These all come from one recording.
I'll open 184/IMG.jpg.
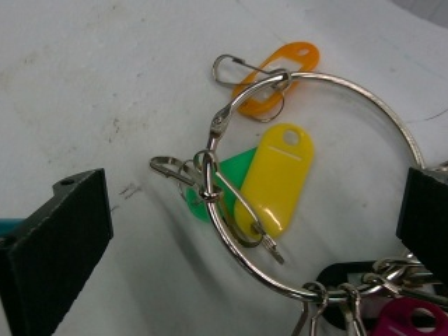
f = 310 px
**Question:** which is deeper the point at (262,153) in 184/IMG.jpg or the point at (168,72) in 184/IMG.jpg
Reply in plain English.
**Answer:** Of the point at (262,153) in 184/IMG.jpg and the point at (168,72) in 184/IMG.jpg, the one farther from the camera is the point at (168,72) in 184/IMG.jpg.

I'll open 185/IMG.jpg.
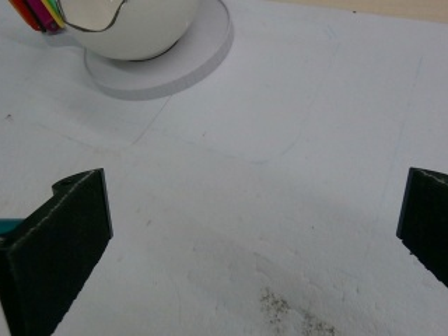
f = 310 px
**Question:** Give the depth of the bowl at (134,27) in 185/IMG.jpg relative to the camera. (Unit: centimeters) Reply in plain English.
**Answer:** The depth of the bowl at (134,27) in 185/IMG.jpg is 24.7 centimetres.

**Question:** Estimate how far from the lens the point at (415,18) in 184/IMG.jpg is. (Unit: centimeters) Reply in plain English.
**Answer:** The depth of the point at (415,18) in 184/IMG.jpg is 14.9 centimetres.

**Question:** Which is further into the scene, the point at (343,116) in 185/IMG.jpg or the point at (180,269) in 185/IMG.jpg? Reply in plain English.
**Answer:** Between the point at (343,116) in 185/IMG.jpg and the point at (180,269) in 185/IMG.jpg, the greater distance from the camera belongs to the point at (343,116) in 185/IMG.jpg.

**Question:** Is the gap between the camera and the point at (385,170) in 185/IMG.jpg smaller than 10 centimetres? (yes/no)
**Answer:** no

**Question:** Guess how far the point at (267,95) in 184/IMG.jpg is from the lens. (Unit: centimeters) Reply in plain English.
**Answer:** The point at (267,95) in 184/IMG.jpg sits 13.0 centimetres from the camera.

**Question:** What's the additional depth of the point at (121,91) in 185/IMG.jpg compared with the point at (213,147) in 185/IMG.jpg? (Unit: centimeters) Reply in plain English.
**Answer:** The additional distance from the camera to the point at (121,91) in 185/IMG.jpg, beyond the point at (213,147) in 185/IMG.jpg, is 4.0 centimetres.

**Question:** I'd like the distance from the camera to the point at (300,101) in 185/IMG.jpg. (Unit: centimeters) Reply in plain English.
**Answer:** By my estimate, the point at (300,101) in 185/IMG.jpg is 26.4 centimetres from the camera.

